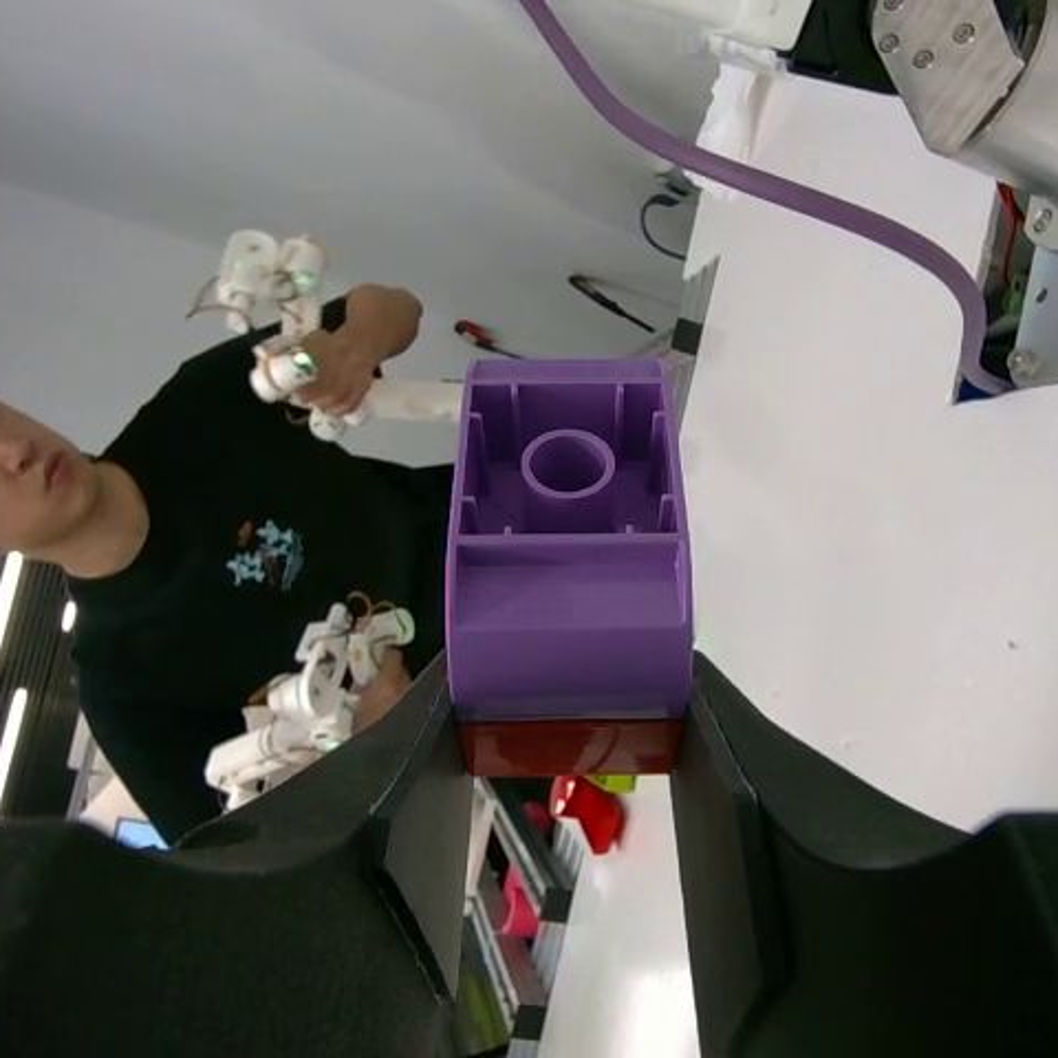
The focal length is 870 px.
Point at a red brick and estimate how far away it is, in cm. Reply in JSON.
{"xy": [569, 746], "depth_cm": 12.4}
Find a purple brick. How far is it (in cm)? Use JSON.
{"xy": [569, 541], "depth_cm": 11.3}
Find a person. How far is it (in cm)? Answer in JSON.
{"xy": [199, 574], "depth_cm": 98.5}
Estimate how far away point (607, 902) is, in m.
0.686
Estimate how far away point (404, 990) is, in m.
0.081
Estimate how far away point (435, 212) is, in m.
1.742
